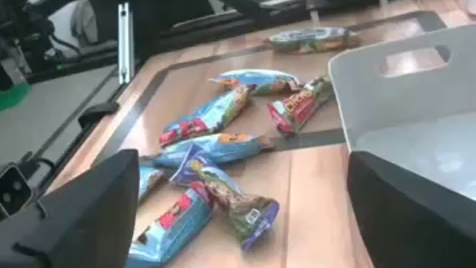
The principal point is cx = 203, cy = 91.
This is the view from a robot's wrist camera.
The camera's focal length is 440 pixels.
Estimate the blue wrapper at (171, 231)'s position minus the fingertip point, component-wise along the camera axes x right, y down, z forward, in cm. (-3.4, 8.5, 21.3)
